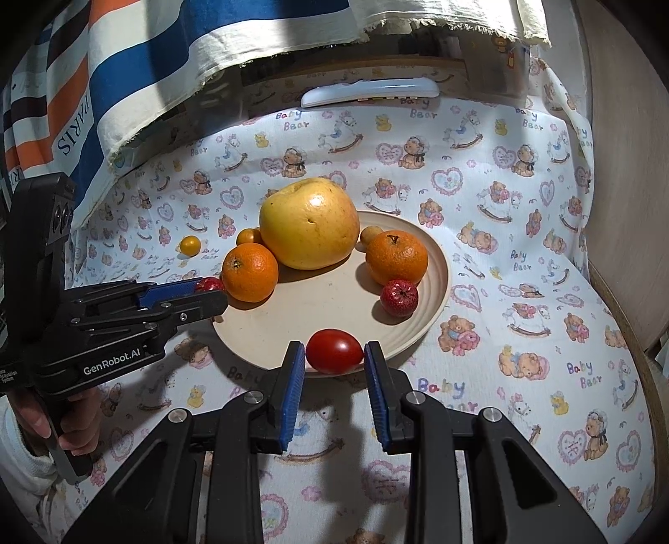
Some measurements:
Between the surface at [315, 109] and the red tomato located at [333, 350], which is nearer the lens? The red tomato located at [333, 350].
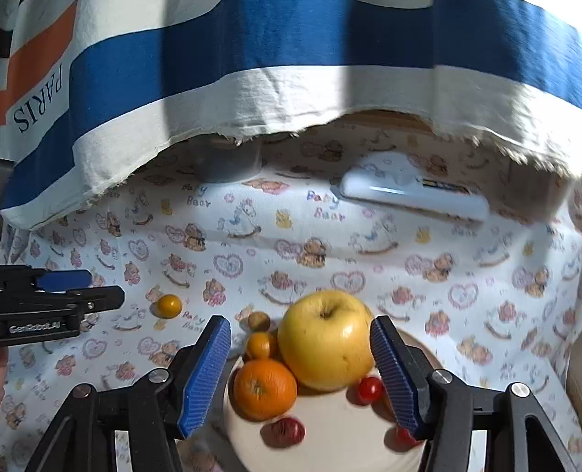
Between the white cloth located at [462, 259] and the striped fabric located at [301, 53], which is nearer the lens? The striped fabric.
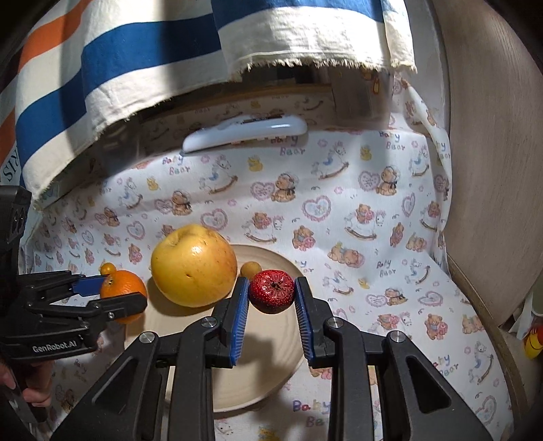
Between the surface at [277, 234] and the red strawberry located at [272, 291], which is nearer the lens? The red strawberry located at [272, 291].
